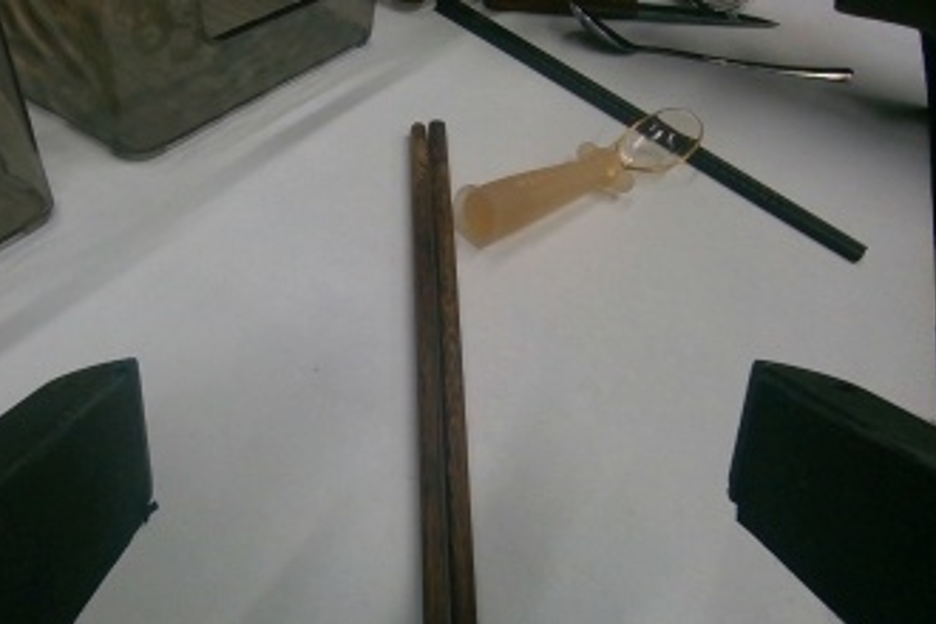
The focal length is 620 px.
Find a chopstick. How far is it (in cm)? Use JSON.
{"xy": [446, 540], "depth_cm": 14.1}
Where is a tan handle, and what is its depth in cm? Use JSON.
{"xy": [500, 205], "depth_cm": 20.2}
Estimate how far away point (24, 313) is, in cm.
16.5
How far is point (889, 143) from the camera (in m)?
0.31
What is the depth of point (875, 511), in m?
0.07
